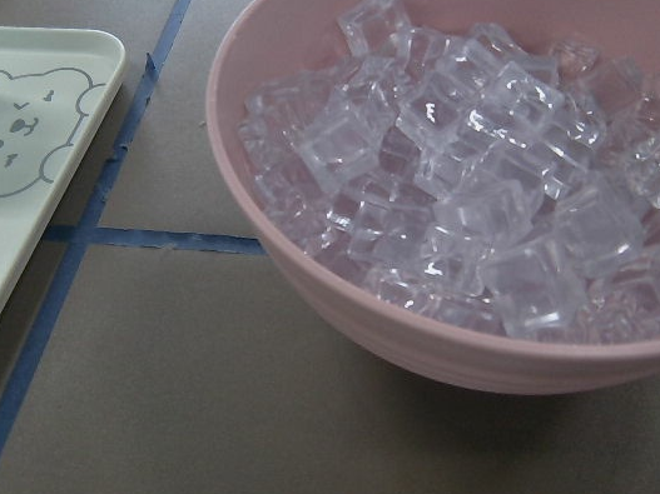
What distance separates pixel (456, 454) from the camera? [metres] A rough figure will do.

0.21 m

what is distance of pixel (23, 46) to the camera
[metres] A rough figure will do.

0.36 m

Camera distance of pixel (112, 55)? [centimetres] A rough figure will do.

35 cm

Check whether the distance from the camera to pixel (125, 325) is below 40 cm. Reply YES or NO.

YES

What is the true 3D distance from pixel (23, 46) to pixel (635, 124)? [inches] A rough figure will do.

14 in

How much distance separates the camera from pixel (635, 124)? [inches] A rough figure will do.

9 in

